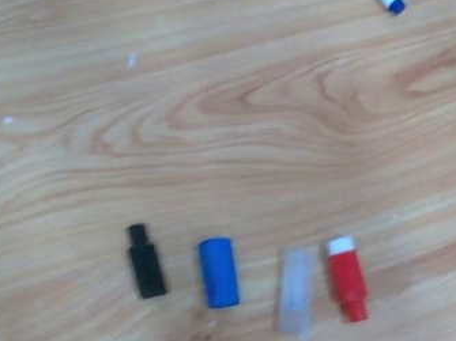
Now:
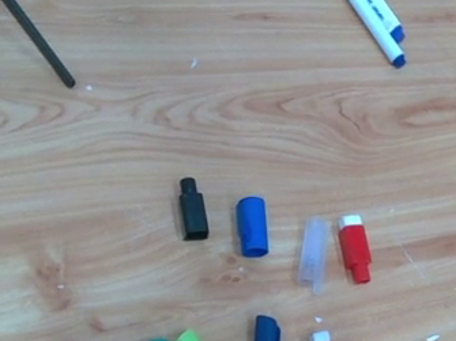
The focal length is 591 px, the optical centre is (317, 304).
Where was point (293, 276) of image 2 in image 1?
[274, 323]
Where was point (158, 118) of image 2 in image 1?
[96, 145]
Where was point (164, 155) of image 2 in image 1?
[108, 193]
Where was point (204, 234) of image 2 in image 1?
[163, 291]
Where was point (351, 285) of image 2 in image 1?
[346, 324]
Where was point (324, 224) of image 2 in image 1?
[308, 253]
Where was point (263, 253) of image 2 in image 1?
[234, 303]
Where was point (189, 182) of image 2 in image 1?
[139, 229]
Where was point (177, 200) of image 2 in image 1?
[128, 253]
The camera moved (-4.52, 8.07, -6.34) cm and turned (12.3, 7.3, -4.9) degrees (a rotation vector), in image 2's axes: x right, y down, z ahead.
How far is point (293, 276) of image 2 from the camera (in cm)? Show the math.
Same point in image 1: (274, 323)
Lens distortion: small
Corrected for the turn = (274, 323) rotated by (-12.3, -7.3, 4.9) degrees = (187, 447)
Disparity in y = 447 − 276 = 171 px
Pixels from centre = 447 − 304 = 143 px
Depth = (focal length × move down − pixels from centre × move ahead) ÷ disparity = (591 × 8.07 − 143 × (-6.34)) ÷ 171 = (4769.37 − (-906.62)) ÷ 171 = 5675.99 ÷ 171 = 33.2 cm
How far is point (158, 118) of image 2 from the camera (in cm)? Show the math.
Same point in image 1: (96, 145)
Lens distortion: small
Corrected for the turn = (96, 145) rotated by (-12.3, -7.3, 4.9) degrees = (25, 249)
Disparity in x = 25 − 158 = -133 px
Pixels from centre = 25 − 317 = -292 px
Depth = (focal length × move right − pixels from centre × move ahead) ÷ disparity = (591 × (-4.52) − (-292) × (-6.34)) ÷ (-133) = (-2671.32 − 1851.28) ÷ (-133) = -4522.6 ÷ (-133) = 34.0 cm
